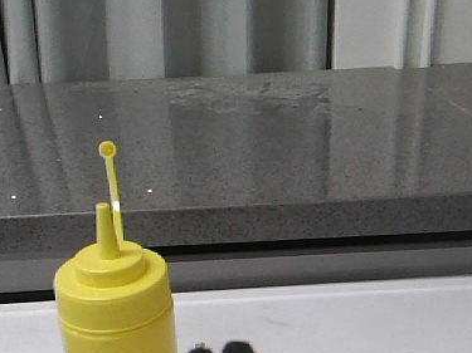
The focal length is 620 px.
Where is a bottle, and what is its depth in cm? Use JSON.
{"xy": [112, 288], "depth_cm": 32.2}
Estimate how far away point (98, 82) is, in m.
1.074
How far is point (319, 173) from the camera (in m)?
0.650
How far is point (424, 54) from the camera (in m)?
1.111
